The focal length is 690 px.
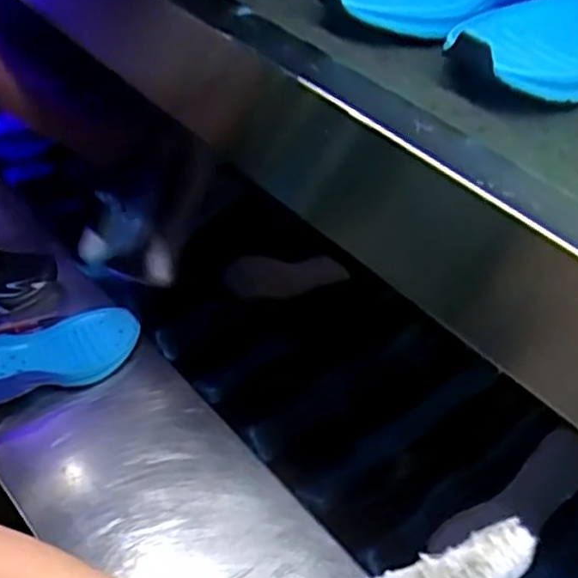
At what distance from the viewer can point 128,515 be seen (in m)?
0.656

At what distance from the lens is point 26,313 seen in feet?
2.673

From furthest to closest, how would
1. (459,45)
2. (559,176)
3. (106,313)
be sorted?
1. (106,313)
2. (459,45)
3. (559,176)

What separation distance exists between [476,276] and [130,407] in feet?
1.318

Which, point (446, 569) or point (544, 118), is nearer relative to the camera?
point (446, 569)

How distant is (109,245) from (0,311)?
178 millimetres

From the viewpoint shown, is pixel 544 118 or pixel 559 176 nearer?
pixel 559 176

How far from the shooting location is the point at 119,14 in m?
1.016

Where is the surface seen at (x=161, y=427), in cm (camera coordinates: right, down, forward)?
(-14.1, 15.3, 73.7)

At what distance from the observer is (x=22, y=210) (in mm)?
932

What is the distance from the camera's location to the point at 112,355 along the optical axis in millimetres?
778

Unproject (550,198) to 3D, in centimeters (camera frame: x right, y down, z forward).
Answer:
(13.8, -4.6, 39.6)

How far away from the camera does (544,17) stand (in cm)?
52.9

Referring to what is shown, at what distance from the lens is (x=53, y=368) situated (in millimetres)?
743

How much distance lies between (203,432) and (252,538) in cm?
13.3

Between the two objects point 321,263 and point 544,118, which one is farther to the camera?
point 321,263

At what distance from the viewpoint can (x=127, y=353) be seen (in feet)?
2.584

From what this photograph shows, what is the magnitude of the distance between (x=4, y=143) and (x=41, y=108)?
9.2cm

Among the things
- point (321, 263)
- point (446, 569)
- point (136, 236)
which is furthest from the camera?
point (321, 263)

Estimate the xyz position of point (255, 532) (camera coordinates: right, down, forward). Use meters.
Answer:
(-0.034, 0.242, 0.665)

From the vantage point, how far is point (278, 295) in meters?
0.867

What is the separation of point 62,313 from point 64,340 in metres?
0.059

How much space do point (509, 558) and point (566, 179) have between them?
0.243 m
